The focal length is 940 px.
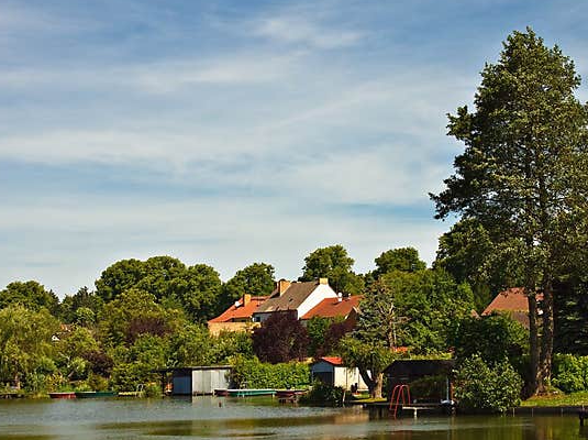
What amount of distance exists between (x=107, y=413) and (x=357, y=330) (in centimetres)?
1753

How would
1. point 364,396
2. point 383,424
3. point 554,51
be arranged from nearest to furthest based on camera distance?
point 383,424, point 554,51, point 364,396

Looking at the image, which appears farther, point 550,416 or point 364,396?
point 364,396

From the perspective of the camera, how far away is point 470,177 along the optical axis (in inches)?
1765

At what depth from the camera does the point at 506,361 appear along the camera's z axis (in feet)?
137

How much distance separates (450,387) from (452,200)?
9.04 meters

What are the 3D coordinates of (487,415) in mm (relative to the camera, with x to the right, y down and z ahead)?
(8136, 8206, 39509)

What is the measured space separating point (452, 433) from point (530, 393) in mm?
12978

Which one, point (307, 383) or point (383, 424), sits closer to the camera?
point (383, 424)

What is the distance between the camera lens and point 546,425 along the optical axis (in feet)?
109

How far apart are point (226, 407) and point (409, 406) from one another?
15.8 meters

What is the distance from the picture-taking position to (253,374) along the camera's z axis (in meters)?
78.5

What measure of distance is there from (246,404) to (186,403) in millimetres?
5587

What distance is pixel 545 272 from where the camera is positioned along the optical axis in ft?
136

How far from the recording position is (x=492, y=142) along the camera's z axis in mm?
43618

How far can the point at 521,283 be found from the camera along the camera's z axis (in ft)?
139

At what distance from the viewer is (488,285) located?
42876 millimetres

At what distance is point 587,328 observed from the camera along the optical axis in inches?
1796

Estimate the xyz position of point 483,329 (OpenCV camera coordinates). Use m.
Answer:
(9.08, 5.26, 45.23)

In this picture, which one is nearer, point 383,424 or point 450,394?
point 383,424

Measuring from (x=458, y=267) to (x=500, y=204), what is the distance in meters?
3.57

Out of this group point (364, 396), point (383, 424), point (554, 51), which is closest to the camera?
point (383, 424)

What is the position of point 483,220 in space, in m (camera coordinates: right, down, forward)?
(8.65, 0.03, 43.19)
